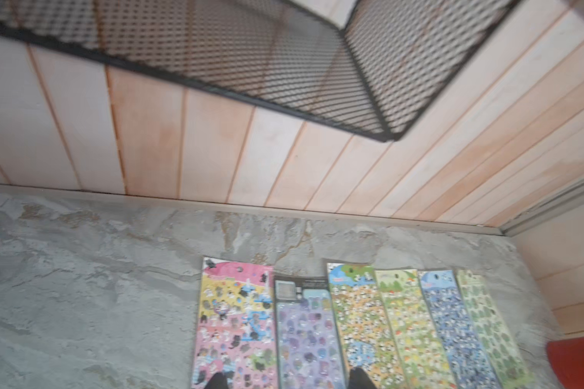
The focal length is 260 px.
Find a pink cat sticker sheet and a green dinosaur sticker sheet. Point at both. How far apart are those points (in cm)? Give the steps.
Pink cat sticker sheet: pixel (234, 340), depth ≈ 30.2 cm
Green dinosaur sticker sheet: pixel (501, 348), depth ≈ 46.6 cm
Difference in the image plane ≈ 45.4 cm
Depth difference = 46.6 - 30.2 = 16.4 cm
Straight-line distance = sqrt(difference in the image plane^2 + depth difference^2) = sqrt(45.4^2 + 16.4^2) = 48.3 cm
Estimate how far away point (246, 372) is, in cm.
29.3
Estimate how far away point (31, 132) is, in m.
0.246
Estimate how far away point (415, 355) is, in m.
0.388
